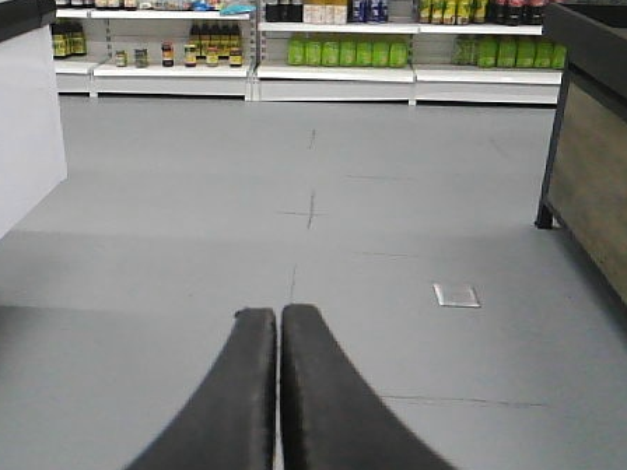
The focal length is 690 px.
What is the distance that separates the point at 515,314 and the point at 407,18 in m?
2.60

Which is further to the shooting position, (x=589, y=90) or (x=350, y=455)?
(x=589, y=90)

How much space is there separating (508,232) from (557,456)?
3.523ft

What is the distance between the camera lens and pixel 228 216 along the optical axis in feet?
8.25

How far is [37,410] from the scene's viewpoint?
1.54m

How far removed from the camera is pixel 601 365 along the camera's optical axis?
5.848 feet

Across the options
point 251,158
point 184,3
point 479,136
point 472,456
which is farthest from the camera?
point 184,3

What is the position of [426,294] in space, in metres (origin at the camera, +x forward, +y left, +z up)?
(2.055, -0.323, -0.171)

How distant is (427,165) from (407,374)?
1.50 meters

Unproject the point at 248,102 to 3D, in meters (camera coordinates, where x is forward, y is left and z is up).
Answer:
(3.916, 0.375, 0.758)

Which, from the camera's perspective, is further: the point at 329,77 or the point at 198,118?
the point at 329,77

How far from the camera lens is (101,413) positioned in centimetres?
153.9

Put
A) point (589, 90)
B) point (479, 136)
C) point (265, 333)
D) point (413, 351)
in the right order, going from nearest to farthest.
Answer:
point (265, 333)
point (413, 351)
point (589, 90)
point (479, 136)

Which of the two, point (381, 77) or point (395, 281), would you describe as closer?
point (395, 281)

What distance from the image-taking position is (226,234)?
7.775 feet

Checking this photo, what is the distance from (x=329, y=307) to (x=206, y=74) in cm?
234.6

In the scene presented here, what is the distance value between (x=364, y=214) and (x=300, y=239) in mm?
315

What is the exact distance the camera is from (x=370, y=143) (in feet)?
10.91

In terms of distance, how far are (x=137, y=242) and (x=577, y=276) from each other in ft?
4.56

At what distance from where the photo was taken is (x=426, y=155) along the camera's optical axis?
125.10 inches

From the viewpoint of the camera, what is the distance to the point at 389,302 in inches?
79.06

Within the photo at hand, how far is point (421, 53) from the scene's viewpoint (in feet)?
13.70

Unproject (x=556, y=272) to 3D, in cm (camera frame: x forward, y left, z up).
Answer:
(221.2, -74.2, -11.1)
